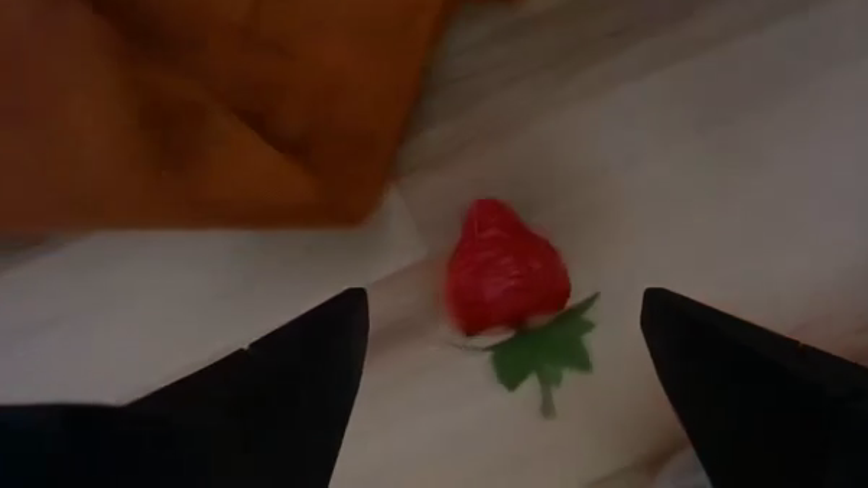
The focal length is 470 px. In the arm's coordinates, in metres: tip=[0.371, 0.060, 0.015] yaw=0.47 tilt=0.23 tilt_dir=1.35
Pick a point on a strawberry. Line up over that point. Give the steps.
Strawberry: pixel (503, 270)
Spot straight below the gripper: (508, 313)
Gap right in the image ≈ -0.001 m
Gap up in the image ≈ 0.009 m
Image right, in the arm's axes = (cos(yaw), sin(yaw)) = (cos(0.47), sin(0.47)) = (0.892, 0.453)
Image up, in the arm's axes = (-sin(yaw), cos(yaw)) = (-0.453, 0.892)
Move = gap right × image right + gap up × image up = -0.001 × (0.892, 0.453) + 0.009 × (-0.453, 0.892) = (-0.005, 0.008) m
Target = tip + move = (0.371, 0.060) + (-0.005, 0.008) = (0.366, 0.068) m
Distance to move = √((-0.005)² + 0.008²) = 0.009 m
Lined up to begin with (within 0.02 m)? 0.009 < 0.02, so yes
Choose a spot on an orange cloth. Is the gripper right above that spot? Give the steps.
Orange cloth: pixel (217, 91)
Spot straight below the gripper: (508, 313)
Gap right in the image ≈ -0.065 m
Gap up in the image ≈ 0.051 m
Image right, in the arm's axes = (cos(yaw), sin(yaw)) = (cos(0.47), sin(0.47)) = (0.892, 0.453)
Image up, in the arm's axes = (-sin(yaw), cos(yaw)) = (-0.453, 0.892)
Move = gap right × image right + gap up × image up = -0.065 × (0.892, 0.453) + 0.051 × (-0.453, 0.892) = (-0.081, 0.016) m
Target = tip + move = (0.371, 0.060) + (-0.081, 0.016) = (0.290, 0.076) m
Distance to move = √((-0.081)² + 0.016²) = 0.083 m
Lined up (within 0.02 m)? 0.083 ≥ 0.02, so no
